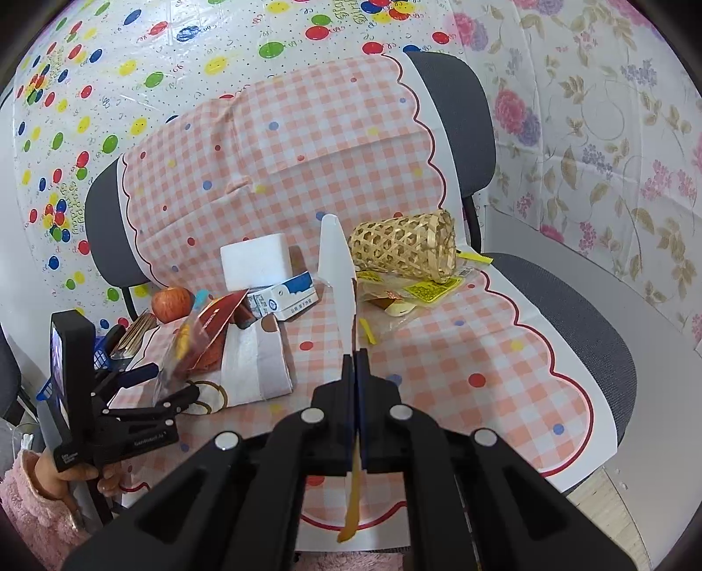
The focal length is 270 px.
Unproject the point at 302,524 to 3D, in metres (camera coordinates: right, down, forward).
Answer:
(-0.032, 0.155, 0.134)

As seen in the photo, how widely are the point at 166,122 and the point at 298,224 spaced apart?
0.414 m

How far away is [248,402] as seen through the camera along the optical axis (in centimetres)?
21.1

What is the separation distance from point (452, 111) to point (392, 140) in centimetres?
11.0

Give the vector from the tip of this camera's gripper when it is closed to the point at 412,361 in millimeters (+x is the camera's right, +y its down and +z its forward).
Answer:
(56, 23, 109)

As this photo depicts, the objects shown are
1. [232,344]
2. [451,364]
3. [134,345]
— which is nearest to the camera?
[451,364]

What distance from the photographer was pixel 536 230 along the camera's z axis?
19.80 inches

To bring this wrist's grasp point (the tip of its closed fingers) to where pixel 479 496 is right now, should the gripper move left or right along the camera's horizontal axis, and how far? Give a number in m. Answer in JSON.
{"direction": "right", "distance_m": 0.028}

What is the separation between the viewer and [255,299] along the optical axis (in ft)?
1.049

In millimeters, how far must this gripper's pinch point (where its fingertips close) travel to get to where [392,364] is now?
121

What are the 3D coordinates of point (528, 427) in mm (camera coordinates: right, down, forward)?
(130, 96, 149)

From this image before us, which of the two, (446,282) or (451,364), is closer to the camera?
(451,364)

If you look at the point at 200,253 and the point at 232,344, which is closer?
the point at 232,344

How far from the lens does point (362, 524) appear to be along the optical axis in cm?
12.9

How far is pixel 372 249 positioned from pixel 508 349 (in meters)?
0.207

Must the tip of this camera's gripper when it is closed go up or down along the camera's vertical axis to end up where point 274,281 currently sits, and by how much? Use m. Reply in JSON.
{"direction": "up", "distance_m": 0.057}

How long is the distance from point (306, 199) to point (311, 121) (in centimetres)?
12.1

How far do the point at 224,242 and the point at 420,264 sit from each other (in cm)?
29.4

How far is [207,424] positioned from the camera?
0.660ft

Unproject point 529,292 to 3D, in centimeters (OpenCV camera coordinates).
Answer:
(21.0, -0.5, 26.7)

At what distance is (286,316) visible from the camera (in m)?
0.306

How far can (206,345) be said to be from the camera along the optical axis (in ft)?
0.861

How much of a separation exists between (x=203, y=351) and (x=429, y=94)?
45.9 centimetres

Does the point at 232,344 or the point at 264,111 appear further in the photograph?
the point at 264,111

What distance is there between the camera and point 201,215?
1.173 ft

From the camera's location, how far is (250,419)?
20.4cm

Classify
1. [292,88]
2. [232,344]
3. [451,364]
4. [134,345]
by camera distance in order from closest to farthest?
[451,364] < [232,344] < [292,88] < [134,345]
